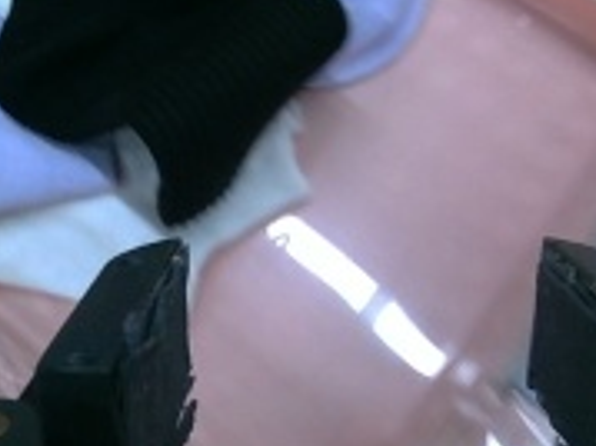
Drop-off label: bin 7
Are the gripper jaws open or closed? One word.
Open
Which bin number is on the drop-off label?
The drop-off label says bin 7.
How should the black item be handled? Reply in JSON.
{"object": "black item", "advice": "pinch a loose edge and lift gently, leaving the pieces beneath it behind"}
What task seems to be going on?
Picking up fabric items
Under 120 millimetres from the camera, the black sock @ x=148, y=18? Return a boolean.
false
